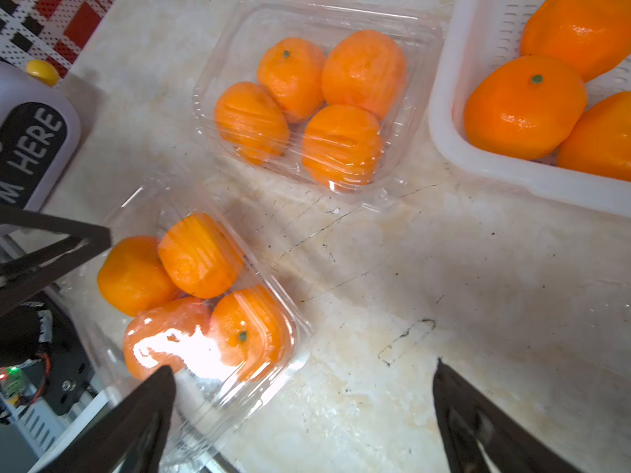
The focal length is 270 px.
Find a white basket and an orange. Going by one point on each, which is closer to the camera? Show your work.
White basket: pixel (503, 18), depth ≈ 27.9 cm
Orange: pixel (524, 109), depth ≈ 19.8 cm
Depths: 19.8 < 27.9
Closer to the camera: orange
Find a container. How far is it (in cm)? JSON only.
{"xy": [264, 22], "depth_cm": 35.7}
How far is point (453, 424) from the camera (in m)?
0.09
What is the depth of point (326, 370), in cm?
24.5
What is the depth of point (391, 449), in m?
0.22
